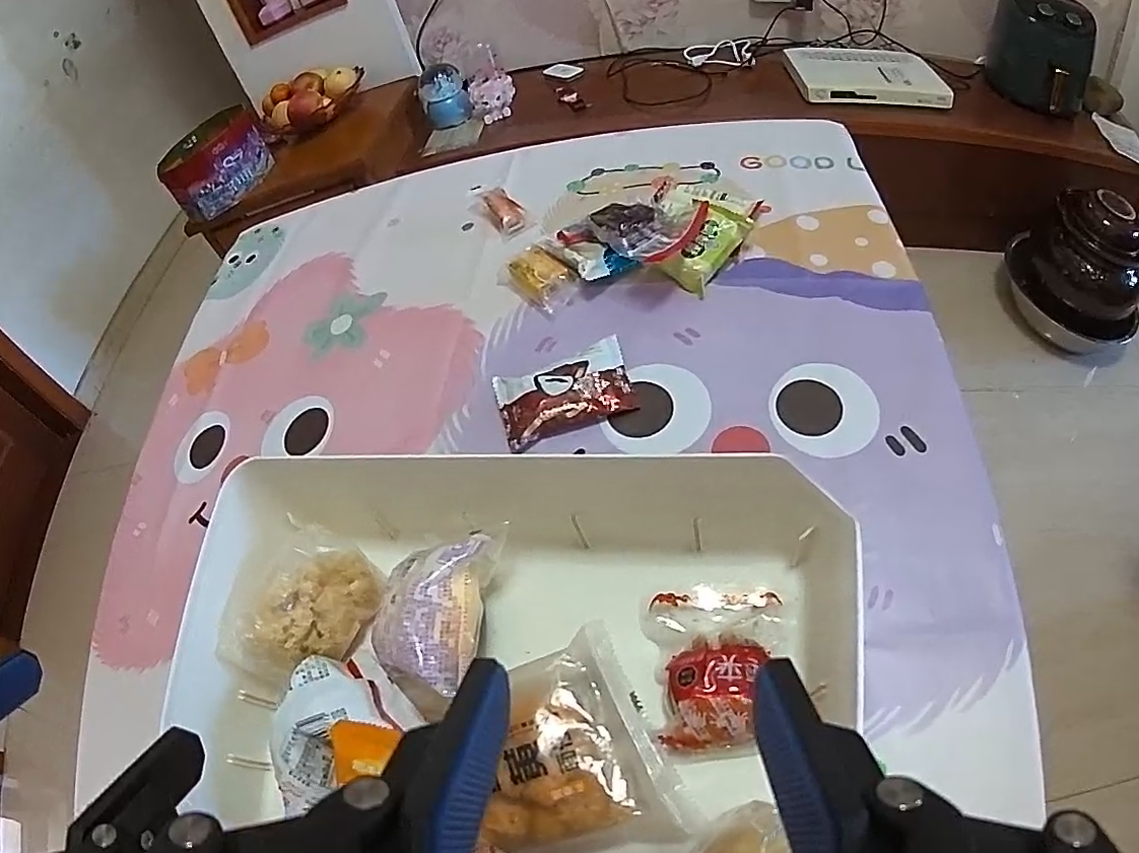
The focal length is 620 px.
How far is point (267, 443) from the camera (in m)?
0.406
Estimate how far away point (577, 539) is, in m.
0.317
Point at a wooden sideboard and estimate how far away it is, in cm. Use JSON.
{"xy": [962, 176], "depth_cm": 104.6}
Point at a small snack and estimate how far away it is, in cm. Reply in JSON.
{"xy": [579, 393], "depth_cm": 36.0}
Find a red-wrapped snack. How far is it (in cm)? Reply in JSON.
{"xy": [720, 635], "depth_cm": 28.2}
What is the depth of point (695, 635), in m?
0.299
